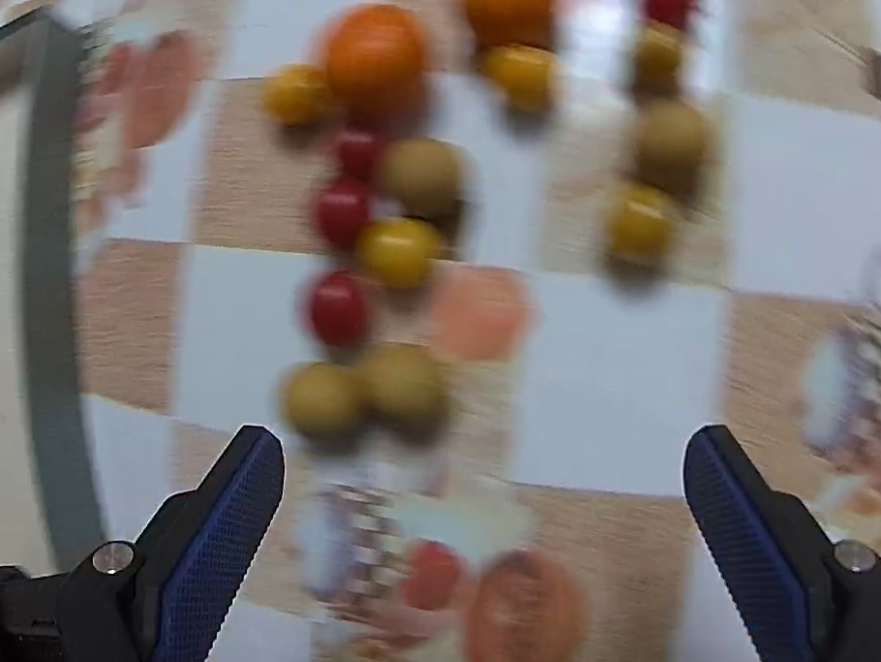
**Question:** Does the yellow cherry tomato seen at 396,252 come in narrower than 10 mm?
**Answer:** No.

**Question:** Would the gripper, opening to 8 mm, be too small for the small red tomato seen at 337,304?
**Answer:** Yes.

**Question:** Work out the camera-relative left/right, up/down and forward/back move that takes the small red tomato seen at 337,304 to the spot where the yellow cherry tomato seen at 396,252 is.
**Answer:** Right 19 mm / up 17 mm / forward 0 mm.

